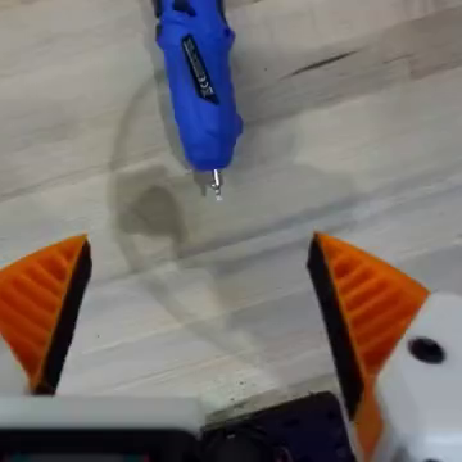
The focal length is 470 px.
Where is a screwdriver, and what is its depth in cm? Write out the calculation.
Position in the image: (194, 34)
Endpoints: (172, 101), (234, 95)
Apparent size = sqrt((234 - 172)^2 + (101 - 95)^2) = 62 px
Physical size ≈ 4.4 cm
Distance from the camera = focal length * physical size / apparent size = 470 * 4.4 / 62 = 33.4 cm
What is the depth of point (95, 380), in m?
0.41
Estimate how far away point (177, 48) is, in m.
0.33
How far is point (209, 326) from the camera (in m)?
0.41
